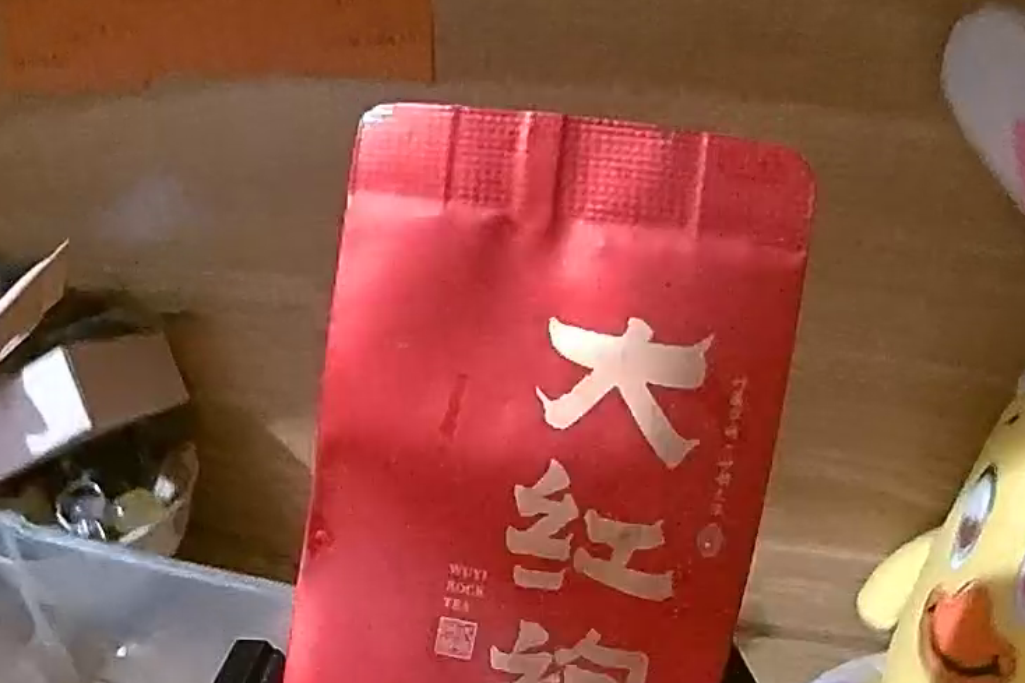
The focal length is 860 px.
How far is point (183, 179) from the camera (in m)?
0.323
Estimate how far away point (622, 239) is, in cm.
8.9
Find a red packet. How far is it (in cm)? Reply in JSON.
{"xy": [566, 306], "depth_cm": 9.1}
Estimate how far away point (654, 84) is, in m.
0.257
